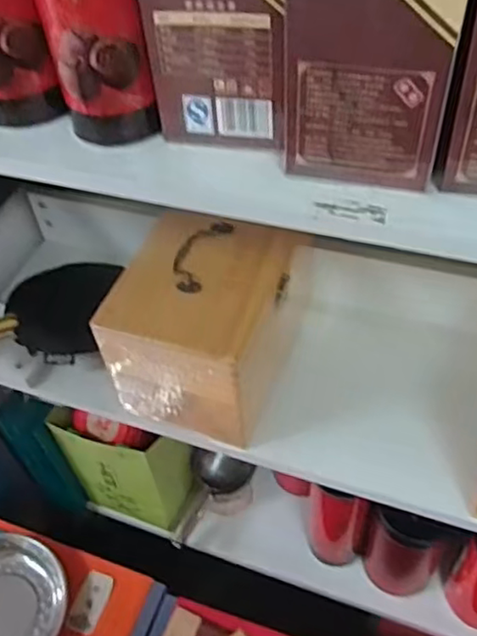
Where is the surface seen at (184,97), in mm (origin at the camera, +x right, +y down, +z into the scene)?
(-37, -146, 431)

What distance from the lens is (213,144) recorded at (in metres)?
0.46

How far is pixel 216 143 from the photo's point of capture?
0.46 m

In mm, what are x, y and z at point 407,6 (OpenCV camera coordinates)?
(83, -155, 333)

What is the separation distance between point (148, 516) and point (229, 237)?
0.45 m

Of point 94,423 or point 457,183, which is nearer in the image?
point 457,183

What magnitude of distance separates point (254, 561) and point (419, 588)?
0.23 meters

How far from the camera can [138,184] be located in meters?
0.48

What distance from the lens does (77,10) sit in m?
0.40

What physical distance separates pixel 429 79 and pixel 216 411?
0.38 meters

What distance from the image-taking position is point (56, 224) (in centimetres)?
89.7

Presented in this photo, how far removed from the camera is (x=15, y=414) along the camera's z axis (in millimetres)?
831

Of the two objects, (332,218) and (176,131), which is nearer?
(332,218)

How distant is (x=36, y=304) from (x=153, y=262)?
221 millimetres

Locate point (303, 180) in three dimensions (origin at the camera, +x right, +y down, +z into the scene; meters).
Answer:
(0.041, -0.089, 0.422)

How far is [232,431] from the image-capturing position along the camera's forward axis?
634mm

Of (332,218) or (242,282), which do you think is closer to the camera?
(332,218)

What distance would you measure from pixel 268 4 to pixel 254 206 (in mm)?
119

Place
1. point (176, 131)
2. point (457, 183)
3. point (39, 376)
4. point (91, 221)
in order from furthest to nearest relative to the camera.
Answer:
point (91, 221) > point (39, 376) > point (176, 131) > point (457, 183)

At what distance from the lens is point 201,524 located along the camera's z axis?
3.033 ft

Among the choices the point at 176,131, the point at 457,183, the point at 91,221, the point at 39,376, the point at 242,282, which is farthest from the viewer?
the point at 91,221

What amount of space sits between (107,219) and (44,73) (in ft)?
1.44

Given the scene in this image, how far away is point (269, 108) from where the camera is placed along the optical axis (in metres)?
0.42
